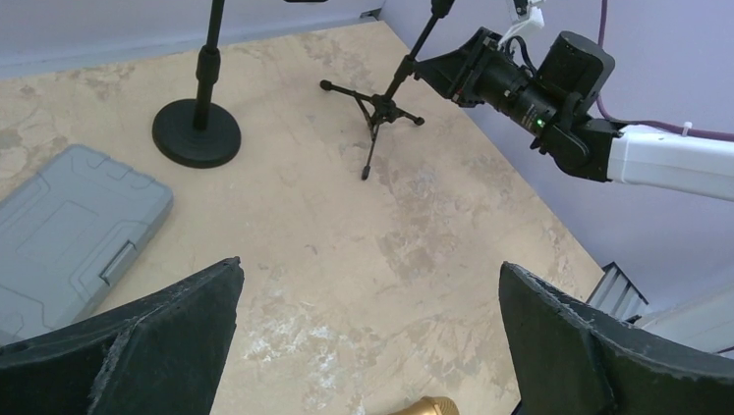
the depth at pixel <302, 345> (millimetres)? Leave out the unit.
494

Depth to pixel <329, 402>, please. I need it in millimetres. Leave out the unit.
474

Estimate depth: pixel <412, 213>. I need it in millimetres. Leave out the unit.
665

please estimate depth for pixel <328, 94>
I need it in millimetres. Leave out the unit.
729

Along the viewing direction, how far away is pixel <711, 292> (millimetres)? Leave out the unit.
433

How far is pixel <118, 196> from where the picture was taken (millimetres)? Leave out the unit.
451

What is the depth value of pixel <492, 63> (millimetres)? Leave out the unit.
513

